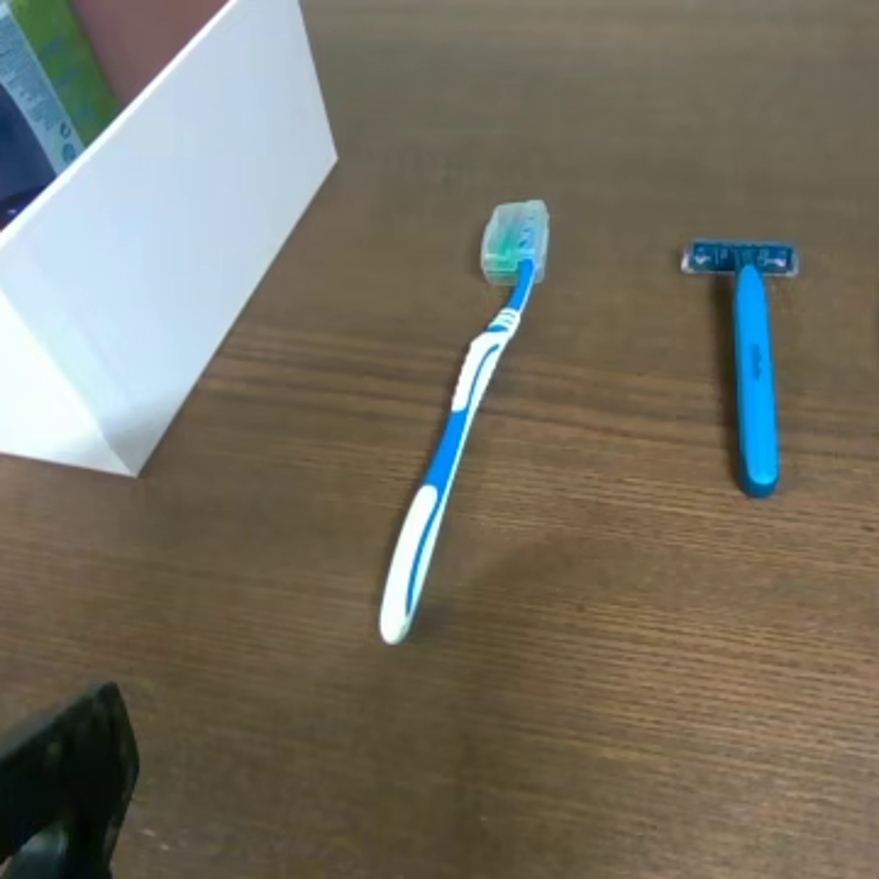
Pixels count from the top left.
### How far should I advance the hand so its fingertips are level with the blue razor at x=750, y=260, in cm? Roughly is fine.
24 centimeters

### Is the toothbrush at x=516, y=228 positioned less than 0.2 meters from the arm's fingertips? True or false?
False

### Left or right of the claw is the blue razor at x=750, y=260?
Right

